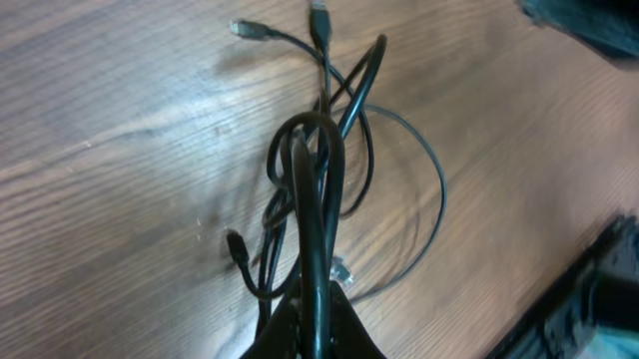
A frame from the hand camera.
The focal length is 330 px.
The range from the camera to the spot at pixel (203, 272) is 239 mm.
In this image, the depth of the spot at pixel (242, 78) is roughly 253 mm.
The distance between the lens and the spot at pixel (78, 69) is 210 mm.
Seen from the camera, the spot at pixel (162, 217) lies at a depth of 229 mm.
